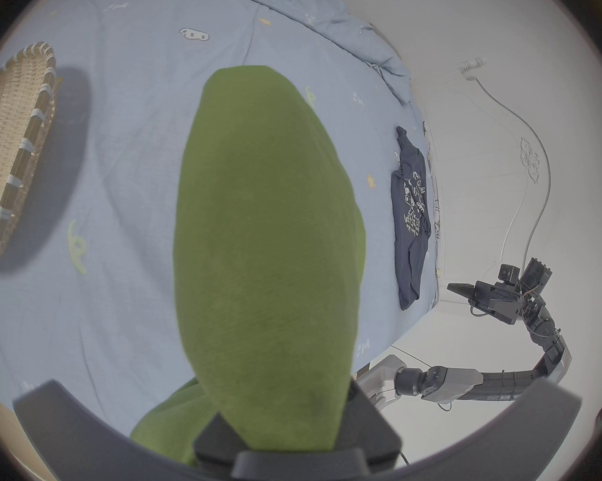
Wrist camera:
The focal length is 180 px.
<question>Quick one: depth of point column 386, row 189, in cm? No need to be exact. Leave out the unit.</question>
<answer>44</answer>
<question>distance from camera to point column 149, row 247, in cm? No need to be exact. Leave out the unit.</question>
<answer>15</answer>
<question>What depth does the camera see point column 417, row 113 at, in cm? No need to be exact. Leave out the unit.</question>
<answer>77</answer>
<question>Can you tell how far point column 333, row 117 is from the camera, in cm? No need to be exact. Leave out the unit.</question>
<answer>32</answer>
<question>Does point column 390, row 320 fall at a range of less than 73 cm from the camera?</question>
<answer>yes</answer>
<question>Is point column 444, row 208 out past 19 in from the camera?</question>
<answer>yes</answer>
